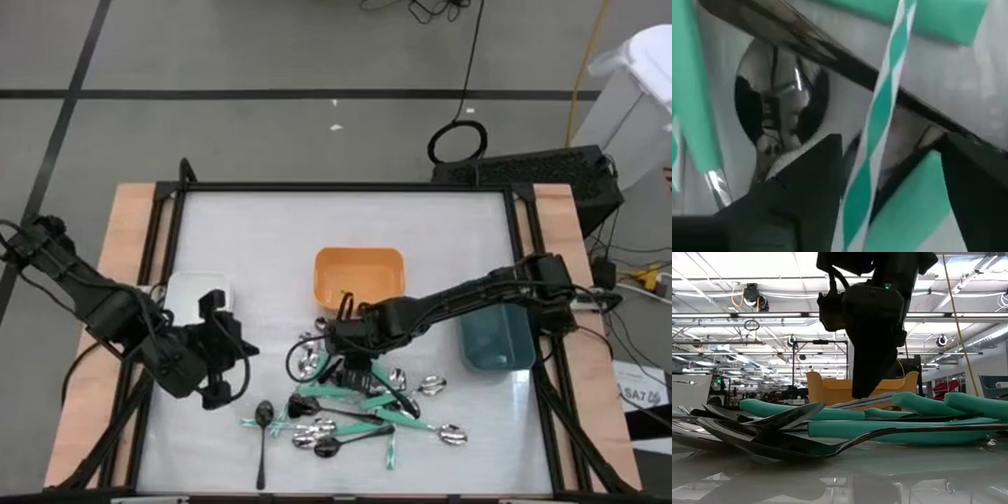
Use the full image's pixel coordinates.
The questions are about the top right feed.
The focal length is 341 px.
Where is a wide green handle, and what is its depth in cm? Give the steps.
Pixel: (904, 213)
Opposite edges: (886, 202), (927, 236)
Size in the image = sqrt((927 - 886)**2 + (236 - 202)**2) = 53 px
Real size ~ 2.1 cm
Depth = focal length * real size / size in the image = 341 * 2.1 / 53 = 13.5 cm
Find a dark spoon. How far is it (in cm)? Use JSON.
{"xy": [803, 21], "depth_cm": 12.6}
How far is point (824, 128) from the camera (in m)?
0.138
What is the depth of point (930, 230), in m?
0.130
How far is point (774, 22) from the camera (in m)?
0.123
